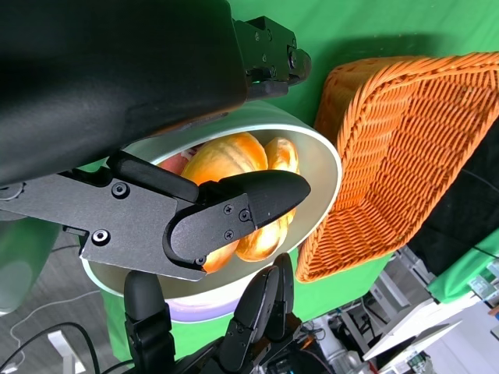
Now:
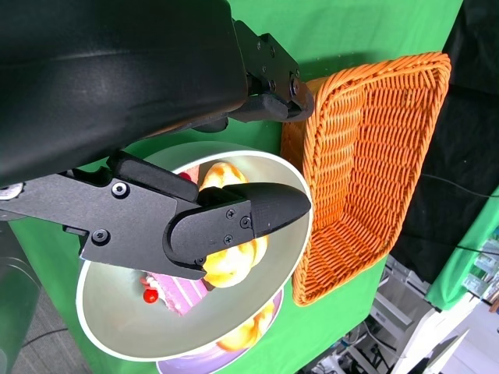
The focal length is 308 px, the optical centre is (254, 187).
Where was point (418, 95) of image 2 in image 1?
[477, 95]
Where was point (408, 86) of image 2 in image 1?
[470, 83]
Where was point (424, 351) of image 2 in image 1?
[412, 332]
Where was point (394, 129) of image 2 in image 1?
[440, 126]
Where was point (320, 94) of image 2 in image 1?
[368, 86]
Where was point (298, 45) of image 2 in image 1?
[356, 18]
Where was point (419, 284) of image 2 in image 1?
[424, 274]
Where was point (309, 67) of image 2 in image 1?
[363, 44]
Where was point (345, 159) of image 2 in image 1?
[379, 147]
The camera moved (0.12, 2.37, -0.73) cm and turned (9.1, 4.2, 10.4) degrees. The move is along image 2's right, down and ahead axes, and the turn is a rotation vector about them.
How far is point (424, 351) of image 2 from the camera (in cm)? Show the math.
In image 1: (412, 332)
Lens distortion: small
Corrected for the turn = (412, 332) rotated by (-9.1, -4.2, -10.4) degrees = (425, 358)
Parallax in y = 358 - 351 = 7 px, too small to triangulate
Estimated depth ≈ 136.8 cm
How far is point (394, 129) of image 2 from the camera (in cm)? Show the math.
In image 1: (440, 126)
Lens distortion: small
Corrected for the turn = (440, 126) rotated by (-9.1, -4.2, -10.4) degrees = (398, 148)
Parallax in y = 148 - 129 = 19 px
Pixels from centre = 148 - 187 = -39 px
Depth = (focal length * move down - pixels from centre * move ahead) / parallax = (308 * 2.37 - (-39) * (-0.73)) / 19 = (729.96 - 28.47) / 19 = 701.49 / 19 = 36.9 cm
